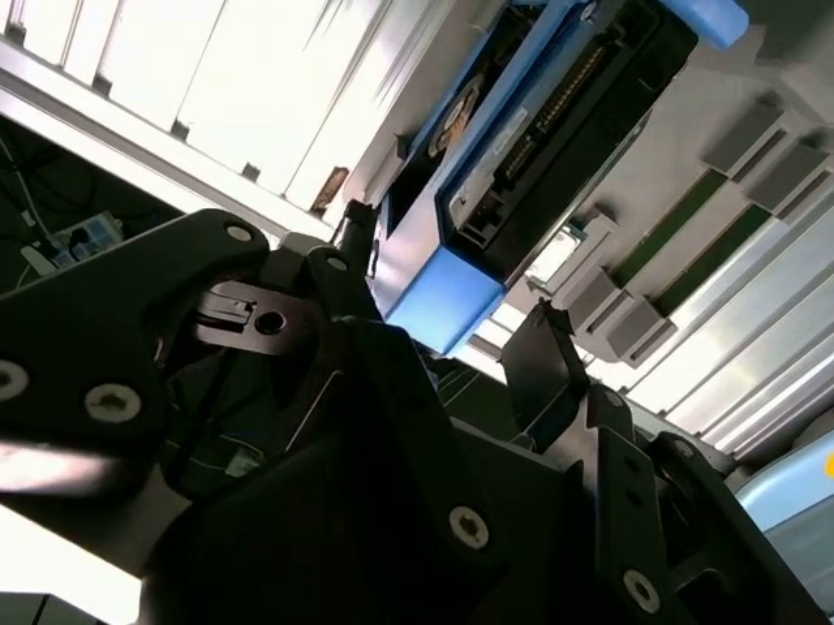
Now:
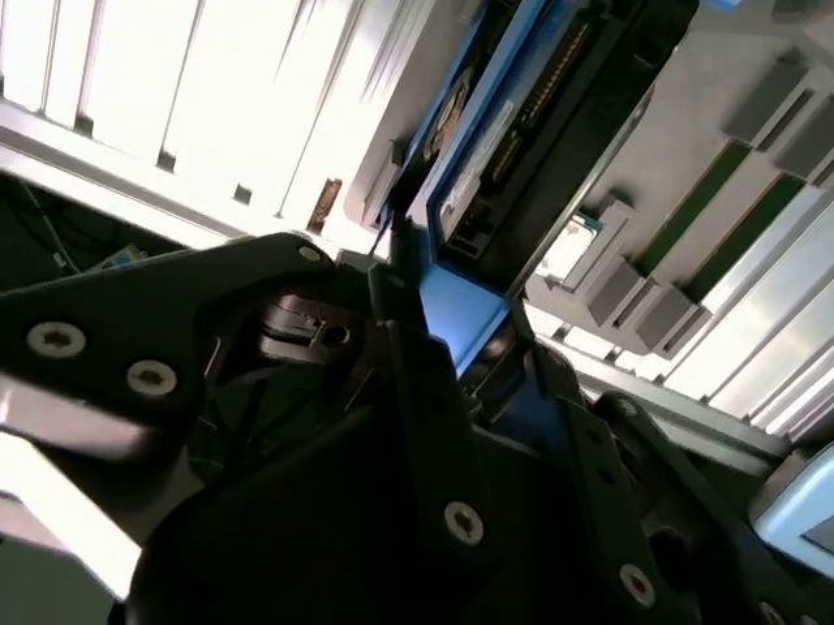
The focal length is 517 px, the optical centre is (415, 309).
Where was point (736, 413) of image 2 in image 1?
[689, 429]
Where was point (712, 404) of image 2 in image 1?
[668, 418]
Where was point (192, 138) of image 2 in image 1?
[206, 111]
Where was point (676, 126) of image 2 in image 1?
[662, 151]
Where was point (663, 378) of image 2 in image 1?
[627, 390]
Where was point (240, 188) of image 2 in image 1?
[249, 165]
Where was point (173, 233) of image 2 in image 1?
[173, 200]
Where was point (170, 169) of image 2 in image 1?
[182, 139]
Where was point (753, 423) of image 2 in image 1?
[704, 440]
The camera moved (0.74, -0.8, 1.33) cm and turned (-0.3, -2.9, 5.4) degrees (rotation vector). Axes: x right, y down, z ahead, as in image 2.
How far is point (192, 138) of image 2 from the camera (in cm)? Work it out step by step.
Match in image 1: (206, 111)
Lens distortion: small
With the camera's turn undone = (206, 111) rotated by (0.3, 2.9, -5.4) degrees = (218, 131)
Disparity in x = 218 − 192 = 26 px
Pixels from centre = 218 − 415 = -197 px
Depth = (focal length × move right − pixels from centre × move ahead) / disparity = (517 × 0.74 − (-197) × 1.33) / 26 = (382.58 − (-262.01)) / 26 = 644.59 / 26 = 24.8 cm
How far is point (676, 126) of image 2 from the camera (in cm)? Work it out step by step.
Match in image 1: (662, 151)
Lens distortion: small
With the camera's turn undone = (662, 151) rotated by (0.3, 2.9, -5.4) degrees = (679, 120)
Disparity in y = 120 − 126 = -6 px, too small to triangulate
Depth by eye ≈ 24.6 cm
